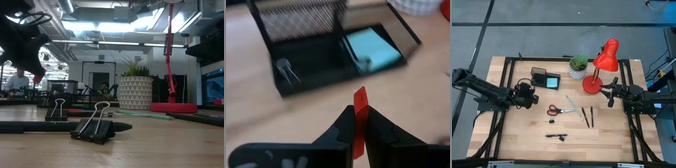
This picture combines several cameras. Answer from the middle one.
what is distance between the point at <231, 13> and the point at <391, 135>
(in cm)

35.6 centimeters or so.

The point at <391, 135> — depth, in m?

0.062 meters, roughly.

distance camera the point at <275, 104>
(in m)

It's 0.214 meters away.

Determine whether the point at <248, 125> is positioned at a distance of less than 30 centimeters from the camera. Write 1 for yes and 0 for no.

1

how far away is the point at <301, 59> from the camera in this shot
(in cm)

25.3 centimeters from the camera.

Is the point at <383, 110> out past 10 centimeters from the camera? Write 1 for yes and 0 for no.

1

